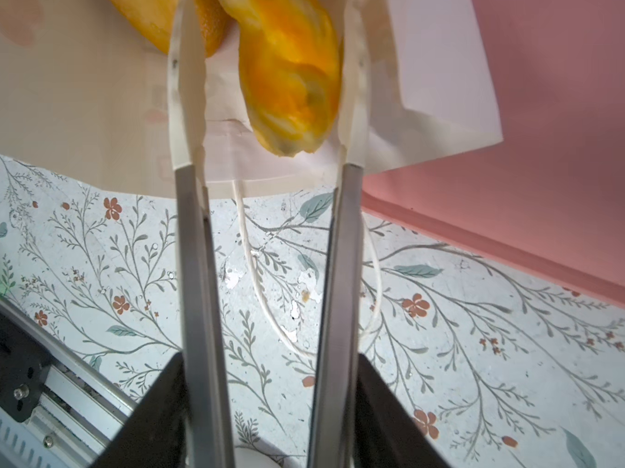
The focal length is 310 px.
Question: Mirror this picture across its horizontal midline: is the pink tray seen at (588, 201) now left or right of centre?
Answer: Right

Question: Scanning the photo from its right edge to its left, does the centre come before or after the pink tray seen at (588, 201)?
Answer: After

